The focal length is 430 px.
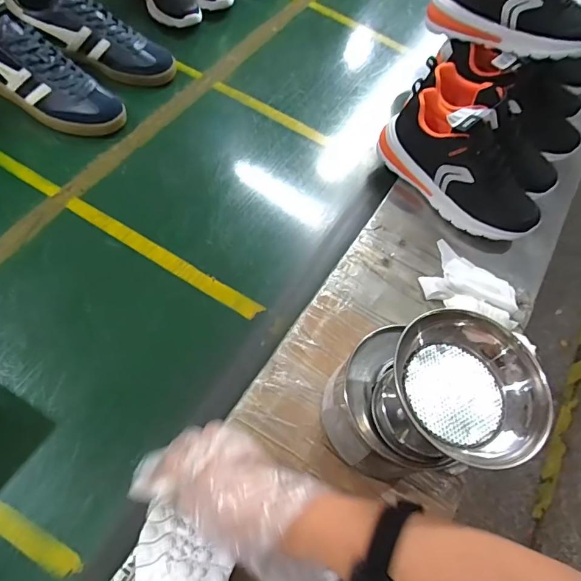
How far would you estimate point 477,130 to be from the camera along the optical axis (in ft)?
2.075

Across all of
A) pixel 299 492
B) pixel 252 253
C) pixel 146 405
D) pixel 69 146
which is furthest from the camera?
pixel 69 146

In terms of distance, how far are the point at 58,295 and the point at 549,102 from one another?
0.858 metres

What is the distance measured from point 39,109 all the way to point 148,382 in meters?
0.492

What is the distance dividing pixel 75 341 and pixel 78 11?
1.846 feet

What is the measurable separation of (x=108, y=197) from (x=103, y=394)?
302 mm

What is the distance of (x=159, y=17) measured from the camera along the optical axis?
887mm

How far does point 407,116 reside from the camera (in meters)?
0.673

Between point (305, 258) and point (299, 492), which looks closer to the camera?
point (299, 492)

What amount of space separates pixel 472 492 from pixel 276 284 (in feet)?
3.322

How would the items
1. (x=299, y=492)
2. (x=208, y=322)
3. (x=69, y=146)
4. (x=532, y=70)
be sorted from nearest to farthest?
(x=299, y=492) < (x=208, y=322) < (x=532, y=70) < (x=69, y=146)

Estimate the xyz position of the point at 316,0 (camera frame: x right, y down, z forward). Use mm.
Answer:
(59, -665, 1025)

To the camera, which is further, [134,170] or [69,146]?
[69,146]

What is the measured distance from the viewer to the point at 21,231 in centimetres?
59.2

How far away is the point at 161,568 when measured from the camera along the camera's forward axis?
342mm

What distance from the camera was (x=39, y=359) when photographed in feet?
1.681

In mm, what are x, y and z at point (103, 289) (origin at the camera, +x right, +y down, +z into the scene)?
(-251, 0, 569)

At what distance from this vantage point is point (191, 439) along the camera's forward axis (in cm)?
39.1

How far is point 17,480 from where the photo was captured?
44.3cm

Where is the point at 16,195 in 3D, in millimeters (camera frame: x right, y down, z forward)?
(-592, -204, 919)

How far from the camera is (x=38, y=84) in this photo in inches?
26.48

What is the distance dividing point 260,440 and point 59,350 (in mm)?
273

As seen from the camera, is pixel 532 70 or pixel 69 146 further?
pixel 69 146
